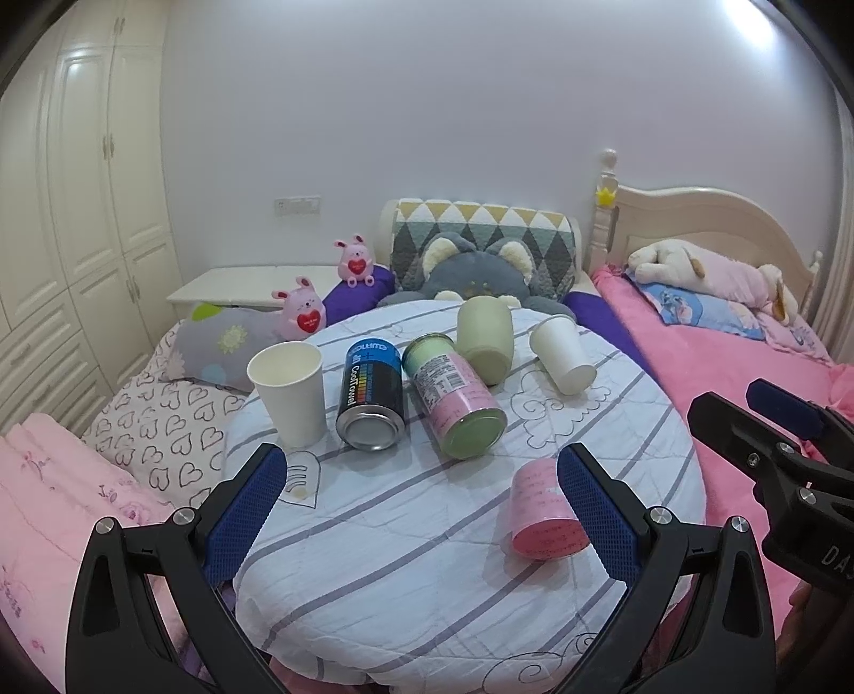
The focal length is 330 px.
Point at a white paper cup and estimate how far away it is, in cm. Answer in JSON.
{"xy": [289, 392], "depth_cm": 26.5}
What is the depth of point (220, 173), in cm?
125.7
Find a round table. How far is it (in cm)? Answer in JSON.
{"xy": [427, 560], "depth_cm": 21.7}
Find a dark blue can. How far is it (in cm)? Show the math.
Position in the image: (371, 394)
Edges: (341, 389), (403, 399)
Apparent size = √((403 - 341)² + (399 - 389)²) = 63 px
Actual size ≈ 6.0 cm
Depth = focal length · actual size / apparent size = 330 · 6.0 / 63 = 31.4 cm
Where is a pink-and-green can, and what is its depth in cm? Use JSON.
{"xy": [453, 403], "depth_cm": 28.8}
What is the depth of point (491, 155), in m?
1.079
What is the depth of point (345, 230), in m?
1.360
